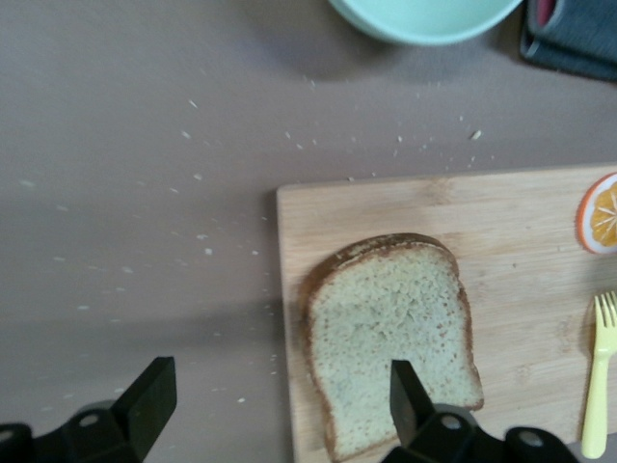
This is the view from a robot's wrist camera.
left/right + up/down from the gripper's centerline to the wooden cutting board seen at (530,279)
Give it in cm. Positive means left and down.
(-16.7, -1.6)
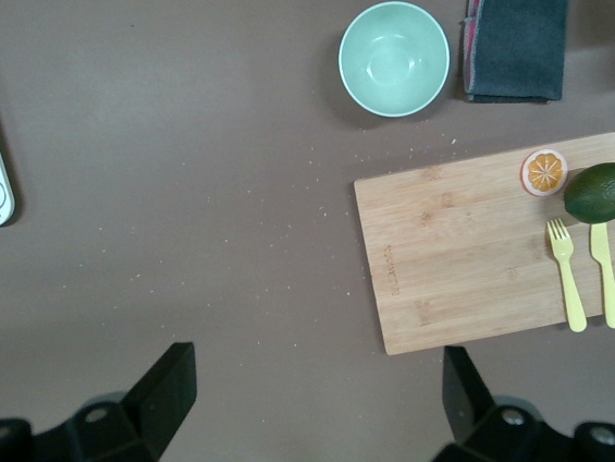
left/right + up/down from the gripper's centerline to the orange slice seen at (545,168)
Give it in cm. Use signs: + is left and down.
(-25.3, -6.0)
